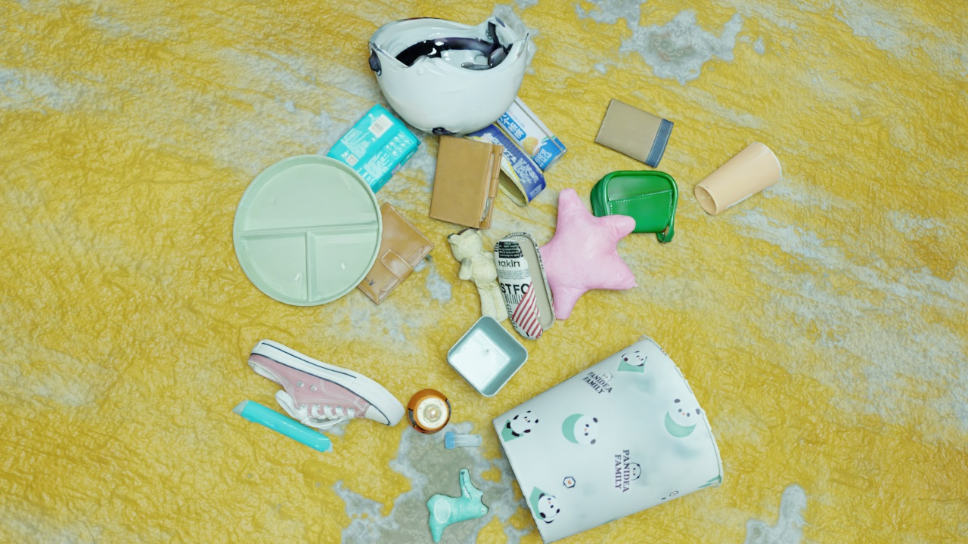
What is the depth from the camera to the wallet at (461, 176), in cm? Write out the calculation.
Edges: (472, 140), (460, 225)
Physical size parallel to the image plane ≈ 13.2 cm
Size in the image = √((472 − 460)² + (225 − 140)²) = 86 px
Focal length ≈ 690 px
Depth = focal length × physical size / size in the image = 690 × 13.2 / 86 = 105.9 cm
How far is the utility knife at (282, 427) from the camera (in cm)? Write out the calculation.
Edges: (237, 404), (331, 446)
Physical size parallel to the image plane ≈ 15.3 cm
Size in the image = √((331 − 237)² + (446 − 404)²) = 103 px
Depth = focal length × physical size / size in the image = 690 × 15.3 / 103 = 102.5 cm
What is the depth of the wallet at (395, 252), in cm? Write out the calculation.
Edges: (413, 226), (358, 288)
Physical size parallel to the image plane ≈ 12.9 cm
Size in the image = √((413 − 358)² + (288 − 226)²) = 83 px
Depth = focal length × physical size / size in the image = 690 × 12.9 / 83 = 107.2 cm
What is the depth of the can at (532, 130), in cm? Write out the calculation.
Edges: (508, 108), (557, 160)
Physical size parallel to the image plane ≈ 11.6 cm
Size in the image = √((557 − 508)² + (160 − 108)²) = 71 px
Depth = focal length × physical size / size in the image = 690 × 11.6 / 71 = 112.7 cm
